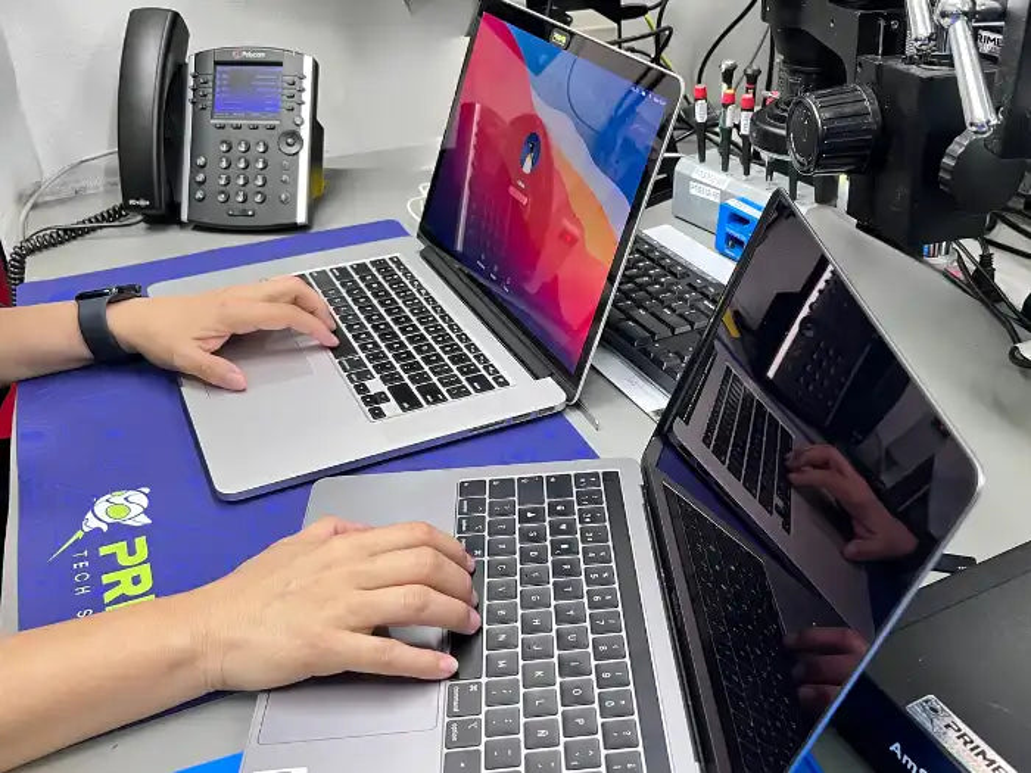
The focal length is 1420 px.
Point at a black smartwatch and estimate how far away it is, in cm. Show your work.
Position in the image: (99, 320)
Opposite edges: (97, 361), (108, 287)
Size in pixels = √((108 - 97)² + (361 - 287)²) = 75 px
Physical size ≈ 6.4 cm
Depth = focal length · physical size / size in pixels = 1420 · 6.4 / 75 = 121.2 cm
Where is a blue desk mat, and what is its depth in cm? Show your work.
Position in the image: (155, 464)
Opposite edges: (22, 508), (566, 420)
Size in pixels = √((566 - 22)² + (508 - 420)²) = 551 px
Physical size ≈ 41.4 cm
Depth = focal length · physical size / size in pixels = 1420 · 41.4 / 551 = 106.7 cm
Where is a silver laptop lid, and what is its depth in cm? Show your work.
Position in the image: (835, 467)
Opposite edges: (782, 767), (804, 220)
Size in pixels = √((804 - 782)² + (767 - 220)²) = 547 px
Physical size ≈ 31.2 cm
Depth = focal length · physical size / size in pixels = 1420 · 31.2 / 547 = 81.0 cm
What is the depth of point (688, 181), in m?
1.441
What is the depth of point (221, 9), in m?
1.657
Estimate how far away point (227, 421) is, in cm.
113.5
